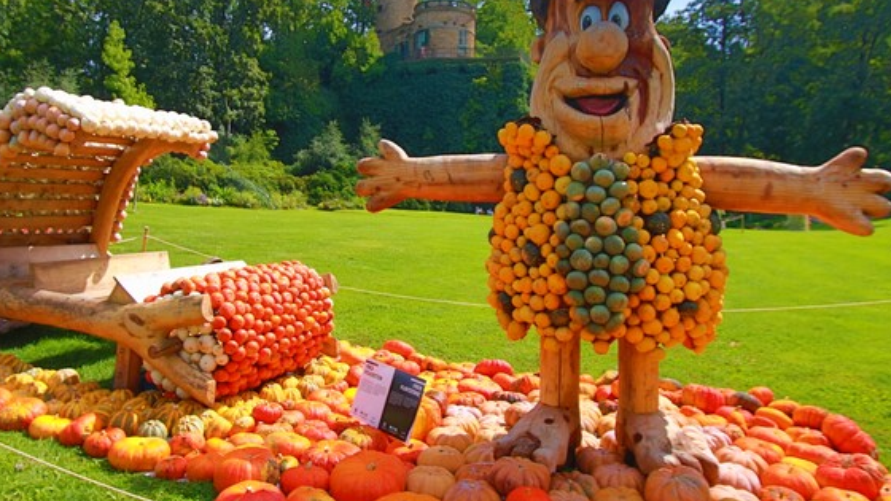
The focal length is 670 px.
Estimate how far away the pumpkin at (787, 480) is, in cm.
355.9
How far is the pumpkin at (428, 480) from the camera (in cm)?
337.9
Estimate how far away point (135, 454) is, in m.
3.72
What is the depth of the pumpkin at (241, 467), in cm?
349.8
